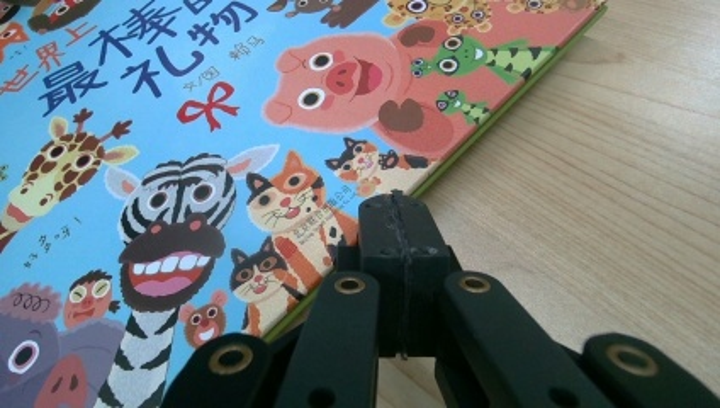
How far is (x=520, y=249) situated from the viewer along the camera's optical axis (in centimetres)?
11.5

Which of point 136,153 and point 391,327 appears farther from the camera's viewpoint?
point 136,153

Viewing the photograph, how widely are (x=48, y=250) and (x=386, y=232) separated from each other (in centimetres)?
11.4

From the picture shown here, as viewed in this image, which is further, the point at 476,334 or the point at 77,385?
the point at 77,385

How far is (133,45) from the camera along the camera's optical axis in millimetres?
164

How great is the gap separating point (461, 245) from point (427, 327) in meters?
0.050

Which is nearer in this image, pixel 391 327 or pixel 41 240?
pixel 391 327

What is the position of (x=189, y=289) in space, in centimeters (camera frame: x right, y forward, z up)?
(-4.8, 10.4, -2.4)

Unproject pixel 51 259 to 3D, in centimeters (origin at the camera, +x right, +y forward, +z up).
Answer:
(-9.8, 11.7, -1.8)

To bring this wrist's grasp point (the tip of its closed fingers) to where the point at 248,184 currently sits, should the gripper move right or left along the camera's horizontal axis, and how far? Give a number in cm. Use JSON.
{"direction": "left", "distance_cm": 4.4}

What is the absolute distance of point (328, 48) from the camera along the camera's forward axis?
0.465ft

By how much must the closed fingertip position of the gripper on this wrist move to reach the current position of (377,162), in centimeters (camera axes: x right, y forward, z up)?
(-0.3, 0.2, 1.9)

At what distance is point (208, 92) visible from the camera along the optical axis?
142mm

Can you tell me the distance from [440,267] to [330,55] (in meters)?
0.101

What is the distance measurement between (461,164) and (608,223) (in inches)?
1.95

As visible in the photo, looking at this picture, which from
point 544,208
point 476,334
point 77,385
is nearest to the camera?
point 476,334

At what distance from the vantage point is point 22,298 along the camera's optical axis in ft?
0.368

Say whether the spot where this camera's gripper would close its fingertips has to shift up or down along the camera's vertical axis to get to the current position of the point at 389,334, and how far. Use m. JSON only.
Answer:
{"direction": "down", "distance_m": 0.019}

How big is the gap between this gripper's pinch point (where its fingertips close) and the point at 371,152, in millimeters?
24

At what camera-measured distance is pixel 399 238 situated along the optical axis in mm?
77

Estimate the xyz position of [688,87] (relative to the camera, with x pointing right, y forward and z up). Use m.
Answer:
(0.118, 0.132, 0.042)

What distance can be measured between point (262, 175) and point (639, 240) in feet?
0.385

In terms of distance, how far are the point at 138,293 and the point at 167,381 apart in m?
0.028

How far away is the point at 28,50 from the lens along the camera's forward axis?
17.7cm

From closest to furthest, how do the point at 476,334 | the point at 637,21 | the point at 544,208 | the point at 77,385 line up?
the point at 476,334, the point at 77,385, the point at 544,208, the point at 637,21

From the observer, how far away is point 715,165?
0.117m

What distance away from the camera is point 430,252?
0.234ft
